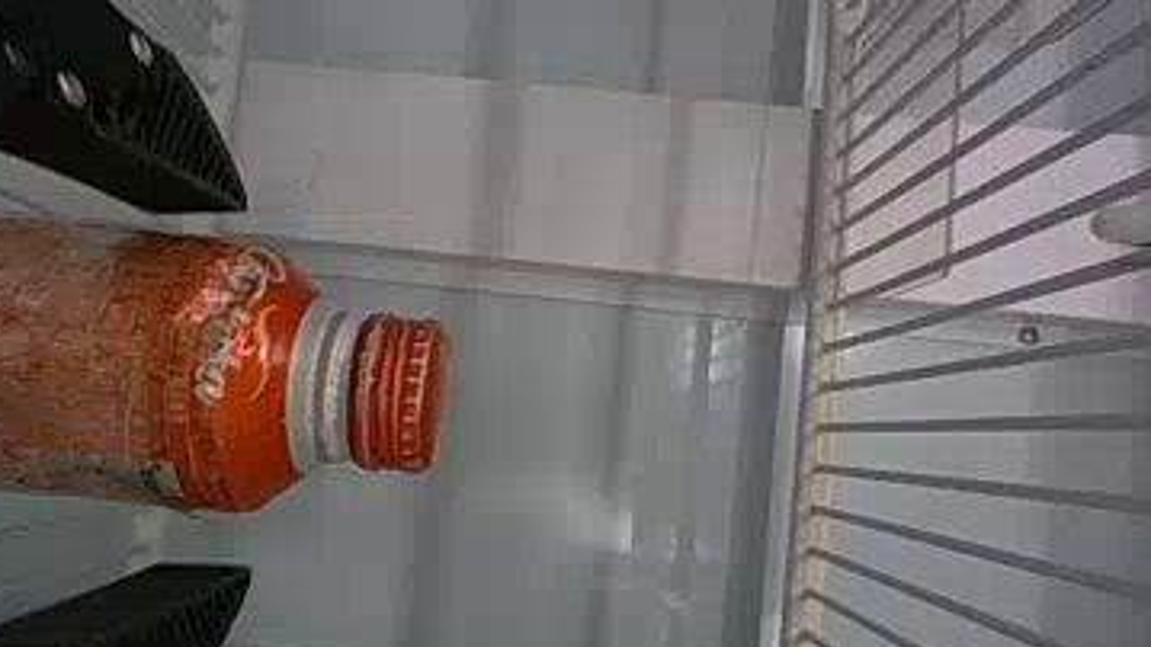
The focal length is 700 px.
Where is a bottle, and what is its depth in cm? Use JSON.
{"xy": [139, 369], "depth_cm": 14.0}
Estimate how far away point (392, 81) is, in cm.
31.9
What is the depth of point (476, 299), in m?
0.319
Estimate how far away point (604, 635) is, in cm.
30.5
